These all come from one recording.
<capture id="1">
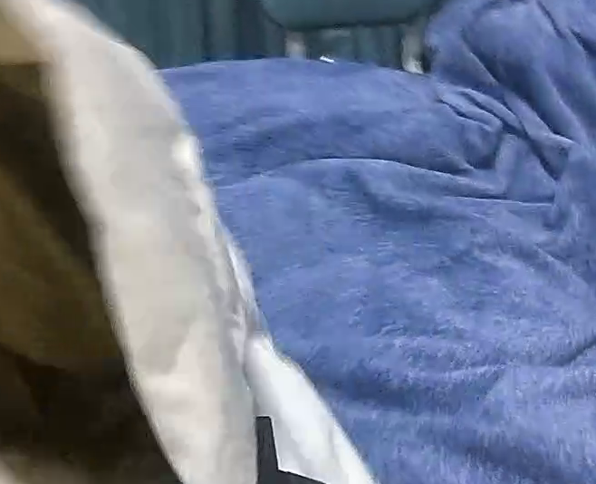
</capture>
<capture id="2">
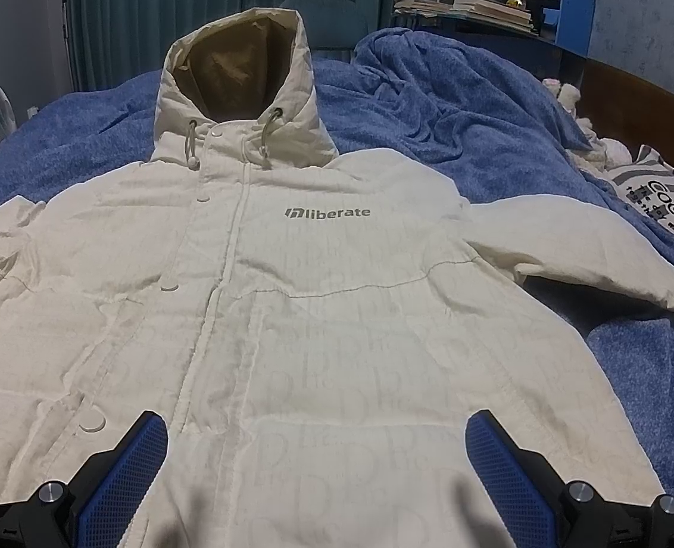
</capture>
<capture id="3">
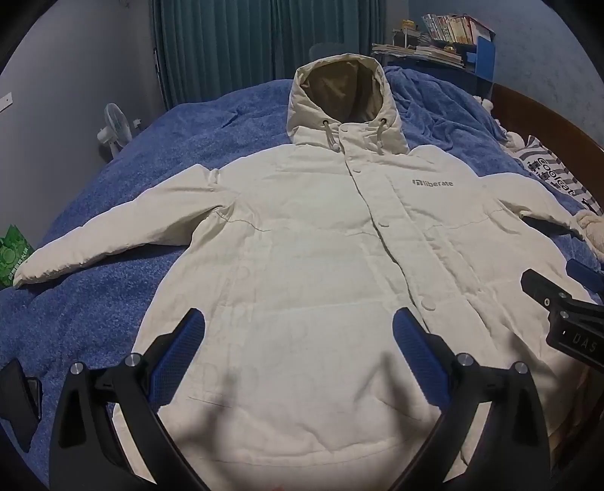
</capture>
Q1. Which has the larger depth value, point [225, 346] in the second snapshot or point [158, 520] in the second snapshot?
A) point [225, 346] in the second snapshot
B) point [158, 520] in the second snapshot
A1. A) point [225, 346] in the second snapshot

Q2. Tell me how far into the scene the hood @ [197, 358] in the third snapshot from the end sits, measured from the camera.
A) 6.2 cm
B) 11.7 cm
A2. B) 11.7 cm

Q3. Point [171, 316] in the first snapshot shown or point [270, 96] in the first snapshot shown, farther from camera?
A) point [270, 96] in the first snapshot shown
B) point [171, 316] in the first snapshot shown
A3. A) point [270, 96] in the first snapshot shown

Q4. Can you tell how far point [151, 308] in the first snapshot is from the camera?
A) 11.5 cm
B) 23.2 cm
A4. A) 11.5 cm

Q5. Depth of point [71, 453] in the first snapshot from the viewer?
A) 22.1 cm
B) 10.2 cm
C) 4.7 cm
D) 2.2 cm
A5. A) 22.1 cm

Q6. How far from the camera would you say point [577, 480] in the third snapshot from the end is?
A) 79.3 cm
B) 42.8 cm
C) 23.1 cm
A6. C) 23.1 cm

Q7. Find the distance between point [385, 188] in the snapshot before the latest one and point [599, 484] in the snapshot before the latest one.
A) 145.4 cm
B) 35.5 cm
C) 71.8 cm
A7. B) 35.5 cm

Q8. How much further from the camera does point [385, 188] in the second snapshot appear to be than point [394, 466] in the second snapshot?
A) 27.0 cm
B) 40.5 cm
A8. A) 27.0 cm

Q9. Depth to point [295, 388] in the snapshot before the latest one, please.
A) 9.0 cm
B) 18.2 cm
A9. B) 18.2 cm

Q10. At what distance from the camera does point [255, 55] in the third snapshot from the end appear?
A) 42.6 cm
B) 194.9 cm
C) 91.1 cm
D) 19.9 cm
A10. B) 194.9 cm

